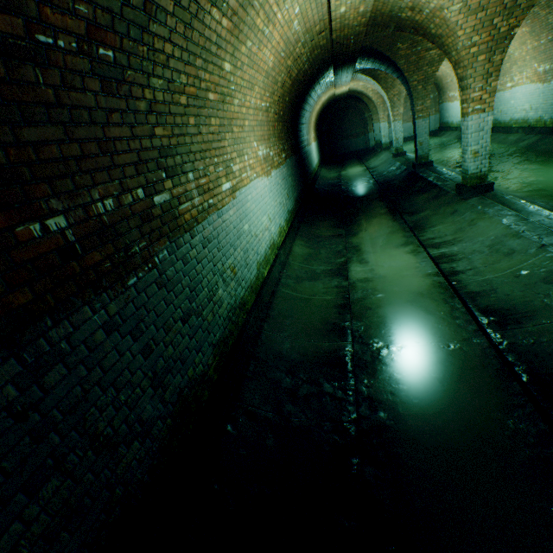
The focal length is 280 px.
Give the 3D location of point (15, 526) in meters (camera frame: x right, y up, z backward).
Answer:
(-1.22, -1.17, -1.30)

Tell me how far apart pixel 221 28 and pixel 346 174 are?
16.0 meters

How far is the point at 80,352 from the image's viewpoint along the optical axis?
5.56 feet

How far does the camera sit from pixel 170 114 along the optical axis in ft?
8.87

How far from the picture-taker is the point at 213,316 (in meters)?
3.26

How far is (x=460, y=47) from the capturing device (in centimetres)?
565

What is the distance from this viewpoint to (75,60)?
5.46ft

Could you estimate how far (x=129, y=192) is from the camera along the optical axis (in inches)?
86.4

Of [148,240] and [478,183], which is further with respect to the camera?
[478,183]

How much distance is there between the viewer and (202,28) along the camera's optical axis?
9.14 feet

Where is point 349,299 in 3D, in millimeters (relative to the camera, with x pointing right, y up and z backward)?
(1310, -411, -4961)

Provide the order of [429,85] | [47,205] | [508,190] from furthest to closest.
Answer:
[429,85] → [508,190] → [47,205]

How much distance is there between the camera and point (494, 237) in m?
5.09

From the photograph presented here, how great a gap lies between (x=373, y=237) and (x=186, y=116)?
580 centimetres

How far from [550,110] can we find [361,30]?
370 inches

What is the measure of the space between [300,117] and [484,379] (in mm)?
11766

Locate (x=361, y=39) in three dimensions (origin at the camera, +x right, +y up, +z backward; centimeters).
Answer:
(228, 636, -741)

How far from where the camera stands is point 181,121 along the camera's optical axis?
2.90 metres

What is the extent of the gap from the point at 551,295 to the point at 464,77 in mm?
5269

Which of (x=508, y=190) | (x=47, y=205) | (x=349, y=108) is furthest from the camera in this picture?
(x=349, y=108)

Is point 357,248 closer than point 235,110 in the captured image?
No

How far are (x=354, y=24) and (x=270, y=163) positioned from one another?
3.48 metres

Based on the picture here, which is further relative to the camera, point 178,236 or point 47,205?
point 178,236
